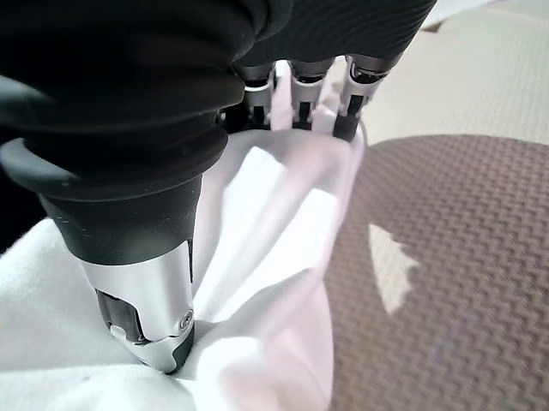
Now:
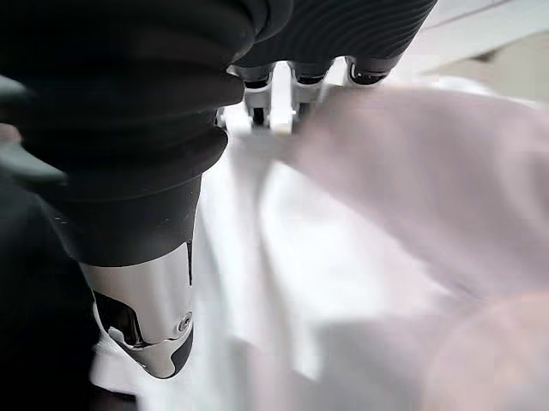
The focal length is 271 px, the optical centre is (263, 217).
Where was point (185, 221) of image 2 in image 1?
on the gripper
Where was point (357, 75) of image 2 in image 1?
on the gripper
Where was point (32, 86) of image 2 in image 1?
on the gripper
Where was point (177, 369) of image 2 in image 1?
on the gripper
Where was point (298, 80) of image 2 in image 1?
on the gripper
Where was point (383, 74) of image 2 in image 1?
on the gripper
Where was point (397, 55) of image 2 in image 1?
on the gripper
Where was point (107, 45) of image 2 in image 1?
on the gripper
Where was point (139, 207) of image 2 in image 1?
on the gripper
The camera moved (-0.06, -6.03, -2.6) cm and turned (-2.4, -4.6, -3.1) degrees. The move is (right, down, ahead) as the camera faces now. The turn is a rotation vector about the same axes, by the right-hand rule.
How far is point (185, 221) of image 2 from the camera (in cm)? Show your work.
Match in image 1: it moves with the camera, so can't triangulate
Depth by eye ≈ 6.8 cm
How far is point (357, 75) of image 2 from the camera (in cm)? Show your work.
Match in image 1: it moves with the camera, so can't triangulate
Depth by eye ≈ 12.5 cm
